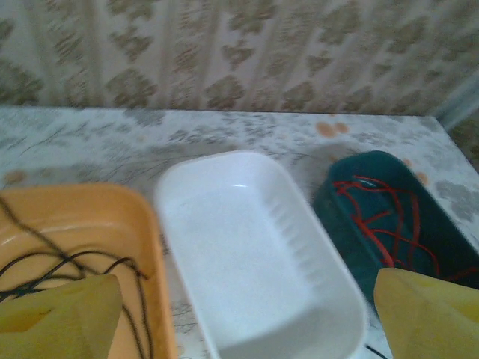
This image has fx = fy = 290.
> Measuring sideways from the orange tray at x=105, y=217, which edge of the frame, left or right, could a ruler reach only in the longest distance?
right
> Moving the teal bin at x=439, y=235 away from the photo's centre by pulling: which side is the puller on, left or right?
right
